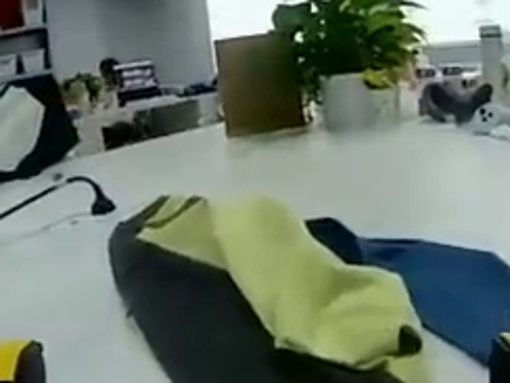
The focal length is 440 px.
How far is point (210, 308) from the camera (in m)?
0.294
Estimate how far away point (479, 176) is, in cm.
53.9
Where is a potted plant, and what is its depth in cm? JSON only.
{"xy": [352, 38], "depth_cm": 97.6}
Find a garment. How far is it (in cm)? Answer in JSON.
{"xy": [469, 296], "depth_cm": 27.4}
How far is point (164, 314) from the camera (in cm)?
29.7
